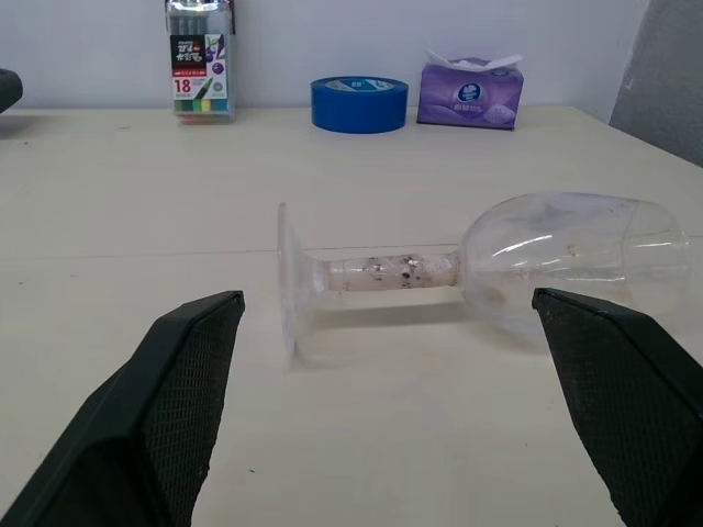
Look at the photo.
Estimate depth: the stem. [cm] Leave out the unit.
21.4

i wonder if the stem is wider than 4.2 cm
Return a boolean.
False

Length of the stem (longest side) in cm? Leave out the unit.
6.5

How far from the camera would you say the bottle at column 199, row 24 is in cm? Leave out the unit.
50.9

